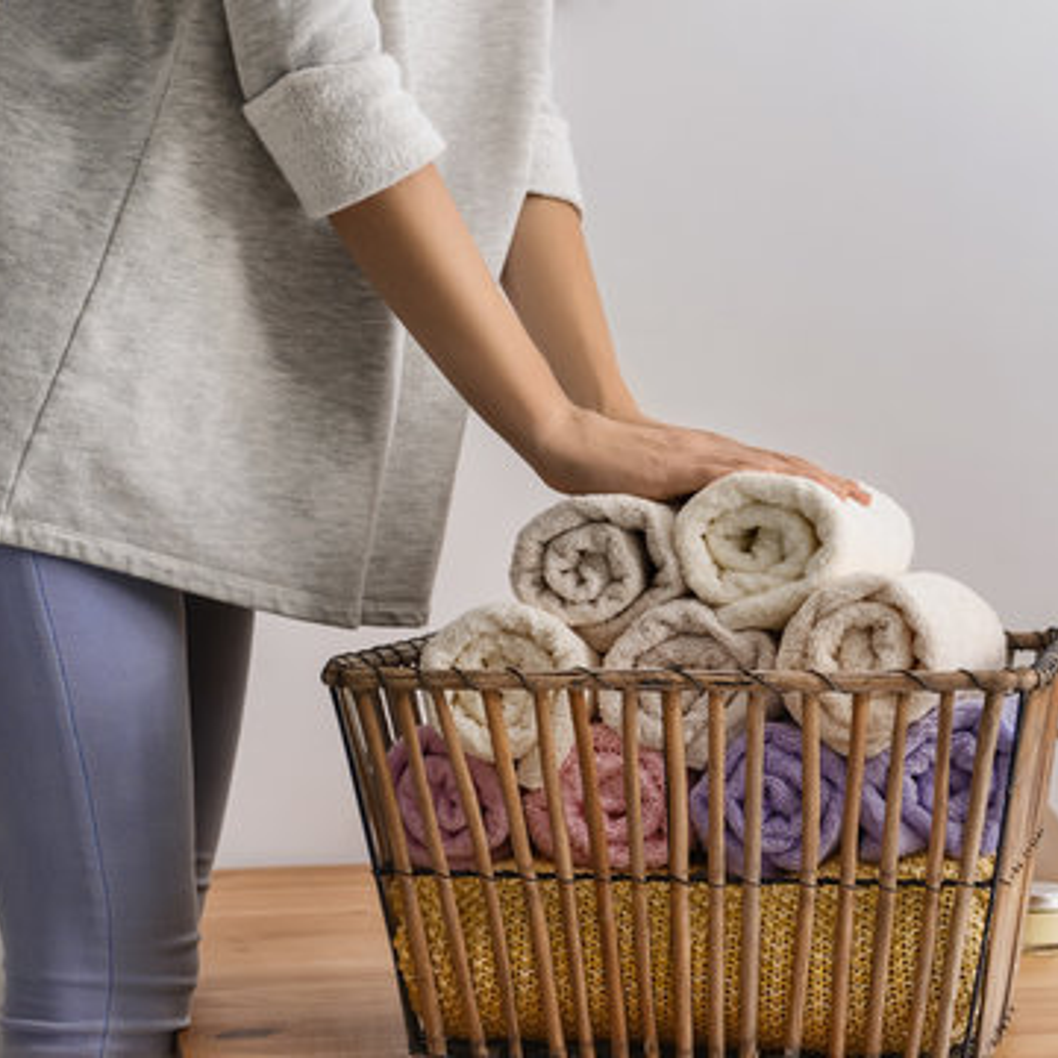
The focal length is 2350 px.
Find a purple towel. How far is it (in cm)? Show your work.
Position in the image: (930, 774)
Opposite edges: (862, 853), (1018, 709)
Span in the image = √((1018 - 862)² + (853 - 709)²) = 212 px
Actual span ≈ 12.3 cm
Distance = focal length × actual span / span in the image = 2350 × 12.3 / 212 = 136.3 cm
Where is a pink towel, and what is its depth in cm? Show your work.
Position in the image: (606, 803)
Opposite edges: (530, 824), (665, 789)
Span in the image = √((665 - 530)² + (824 - 789)²) = 139 px
Actual span ≈ 8.2 cm
Distance = focal length × actual span / span in the image = 2350 × 8.2 / 139 = 138.6 cm
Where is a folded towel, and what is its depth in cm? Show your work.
Position in the image: (783, 542)
Opposite edges: (680, 553), (912, 530)
Span in the image = √((912 - 680)² + (553 - 530)²) = 233 px
Actual span ≈ 14.0 cm
Distance = focal length × actual span / span in the image = 2350 × 14.0 / 233 = 141.2 cm
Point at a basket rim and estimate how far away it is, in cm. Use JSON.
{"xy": [692, 680], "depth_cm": 129.6}
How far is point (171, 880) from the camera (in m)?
1.487
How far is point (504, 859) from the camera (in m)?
1.383
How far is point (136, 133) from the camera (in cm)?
147.3
